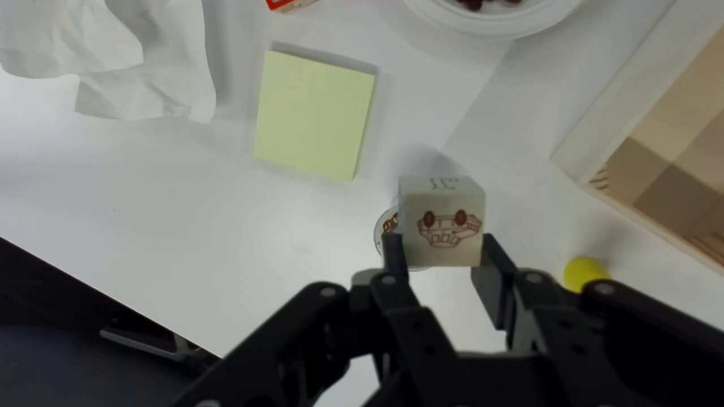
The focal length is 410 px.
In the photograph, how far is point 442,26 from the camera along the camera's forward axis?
0.26m

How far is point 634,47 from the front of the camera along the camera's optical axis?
258 mm

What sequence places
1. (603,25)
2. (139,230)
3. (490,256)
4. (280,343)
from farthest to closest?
(139,230) > (603,25) > (490,256) > (280,343)

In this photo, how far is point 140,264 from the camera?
0.37 meters

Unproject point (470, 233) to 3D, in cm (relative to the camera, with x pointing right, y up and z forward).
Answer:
(4.0, -1.0, 15.6)

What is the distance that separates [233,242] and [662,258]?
32.8 centimetres

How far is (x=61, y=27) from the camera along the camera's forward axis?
11.57 inches

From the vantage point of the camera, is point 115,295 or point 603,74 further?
point 115,295

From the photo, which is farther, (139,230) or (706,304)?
(139,230)

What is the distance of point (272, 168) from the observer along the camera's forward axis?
0.32 m

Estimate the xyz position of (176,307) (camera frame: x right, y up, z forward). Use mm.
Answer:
(-172, -93, 378)

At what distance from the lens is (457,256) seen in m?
0.16

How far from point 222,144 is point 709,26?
11.92 inches

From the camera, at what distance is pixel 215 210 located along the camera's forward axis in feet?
1.11

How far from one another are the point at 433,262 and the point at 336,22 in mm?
192

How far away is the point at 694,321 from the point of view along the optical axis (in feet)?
0.35

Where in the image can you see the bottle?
(385, 229)

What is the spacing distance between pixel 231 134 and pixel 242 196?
0.161 ft
